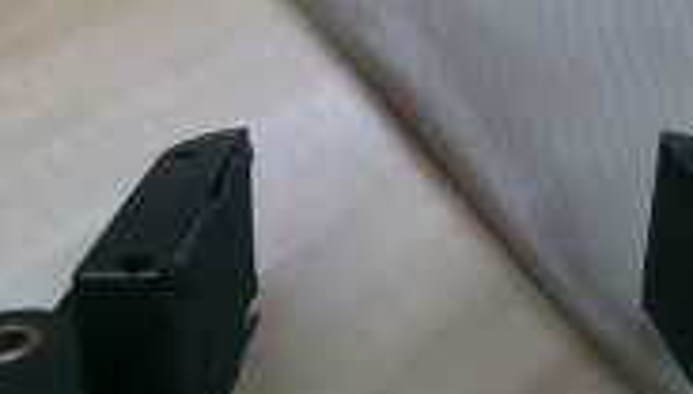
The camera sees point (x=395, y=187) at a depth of 12.4 cm.
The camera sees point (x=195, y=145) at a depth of 9.2 cm.
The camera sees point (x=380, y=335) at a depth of 11.5 cm.
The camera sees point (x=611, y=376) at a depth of 11.3 cm.
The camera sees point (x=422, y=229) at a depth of 12.1 cm.
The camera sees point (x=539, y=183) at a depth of 12.4 cm.
